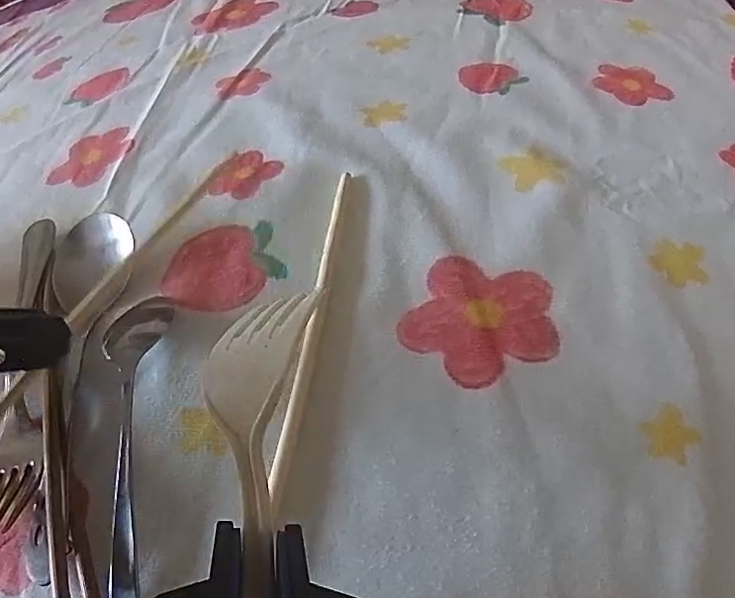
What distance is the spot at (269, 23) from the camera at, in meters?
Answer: The camera is 0.404 m from the spot at (269, 23).
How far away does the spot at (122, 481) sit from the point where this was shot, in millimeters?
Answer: Maybe 186 mm.
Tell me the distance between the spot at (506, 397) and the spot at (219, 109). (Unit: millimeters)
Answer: My estimate is 236 mm.
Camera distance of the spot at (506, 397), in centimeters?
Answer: 19.0 cm from the camera.
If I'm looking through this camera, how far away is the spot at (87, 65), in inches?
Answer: Its depth is about 16.8 in.
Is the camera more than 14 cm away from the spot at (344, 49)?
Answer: yes
